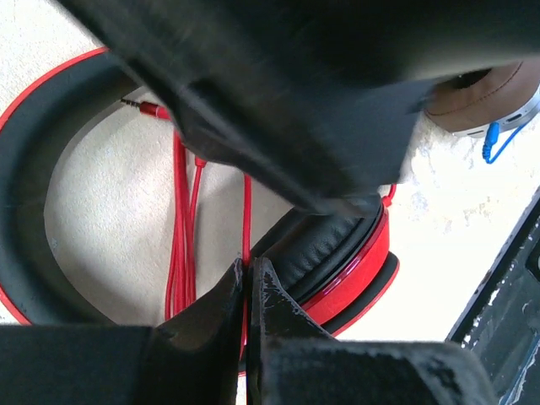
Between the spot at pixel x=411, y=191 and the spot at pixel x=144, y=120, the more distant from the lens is the spot at pixel x=411, y=191.
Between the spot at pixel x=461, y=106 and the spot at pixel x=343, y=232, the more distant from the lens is the spot at pixel x=461, y=106.
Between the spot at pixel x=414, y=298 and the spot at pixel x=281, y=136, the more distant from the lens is the spot at pixel x=414, y=298.
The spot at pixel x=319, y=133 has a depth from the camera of 6.4 cm.
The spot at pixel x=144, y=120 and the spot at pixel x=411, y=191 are 19.2 cm apart.
